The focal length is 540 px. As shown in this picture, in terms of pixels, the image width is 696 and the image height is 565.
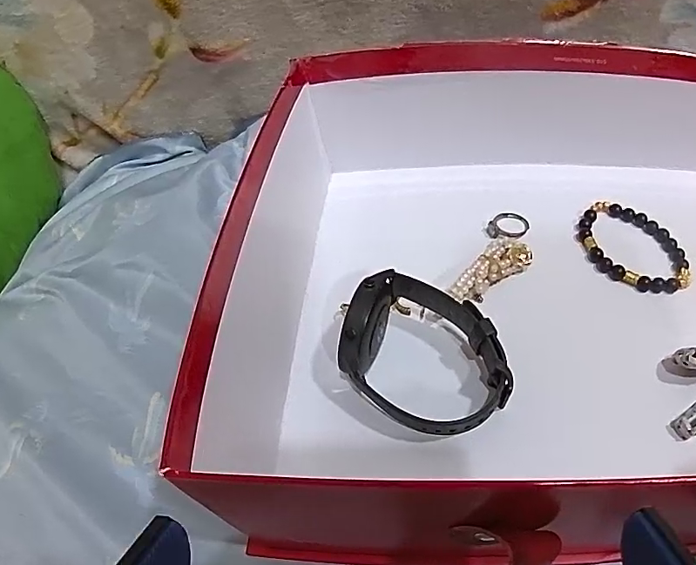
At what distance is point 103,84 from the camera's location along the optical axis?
1.286ft

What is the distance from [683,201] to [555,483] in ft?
0.84

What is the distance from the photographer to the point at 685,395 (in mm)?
214

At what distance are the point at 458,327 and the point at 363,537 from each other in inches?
4.25

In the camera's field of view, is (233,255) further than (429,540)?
Yes

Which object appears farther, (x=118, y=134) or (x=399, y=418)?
(x=118, y=134)

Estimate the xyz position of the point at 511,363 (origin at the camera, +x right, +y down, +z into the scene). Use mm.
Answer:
(77, 37, 243)

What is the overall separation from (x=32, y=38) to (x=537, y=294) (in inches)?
16.64

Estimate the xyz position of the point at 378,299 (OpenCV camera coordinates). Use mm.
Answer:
(13, 7, 234)

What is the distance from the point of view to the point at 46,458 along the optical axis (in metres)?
0.26

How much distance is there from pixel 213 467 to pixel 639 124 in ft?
0.99

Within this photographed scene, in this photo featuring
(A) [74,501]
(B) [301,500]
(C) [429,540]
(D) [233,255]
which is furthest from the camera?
(A) [74,501]

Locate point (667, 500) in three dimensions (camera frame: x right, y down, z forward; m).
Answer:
(0.090, 0.060, 0.123)

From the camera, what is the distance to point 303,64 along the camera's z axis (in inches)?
11.57

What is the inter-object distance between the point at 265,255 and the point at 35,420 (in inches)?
7.09

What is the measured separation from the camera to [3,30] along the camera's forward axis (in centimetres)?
34.5

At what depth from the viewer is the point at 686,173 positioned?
304 mm

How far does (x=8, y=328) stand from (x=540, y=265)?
14.28 inches

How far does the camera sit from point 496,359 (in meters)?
0.23

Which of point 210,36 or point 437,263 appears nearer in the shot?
point 437,263

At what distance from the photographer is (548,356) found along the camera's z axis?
0.24m

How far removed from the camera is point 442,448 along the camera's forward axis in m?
0.22

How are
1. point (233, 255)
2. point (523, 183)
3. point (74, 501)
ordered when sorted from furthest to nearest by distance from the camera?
point (523, 183)
point (74, 501)
point (233, 255)
